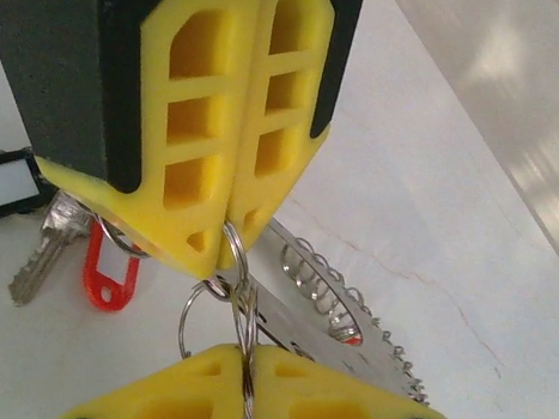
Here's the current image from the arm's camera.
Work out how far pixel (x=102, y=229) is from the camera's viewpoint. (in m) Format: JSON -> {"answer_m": 0.172}
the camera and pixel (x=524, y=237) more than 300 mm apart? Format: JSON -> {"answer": true}
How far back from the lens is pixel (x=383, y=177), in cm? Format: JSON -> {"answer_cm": 33.8}
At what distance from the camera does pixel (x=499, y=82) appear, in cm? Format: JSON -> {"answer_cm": 53.1}
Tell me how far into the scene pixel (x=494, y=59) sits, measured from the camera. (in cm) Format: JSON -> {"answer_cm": 53.1}
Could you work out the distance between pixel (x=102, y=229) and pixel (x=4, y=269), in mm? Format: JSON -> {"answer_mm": 36}
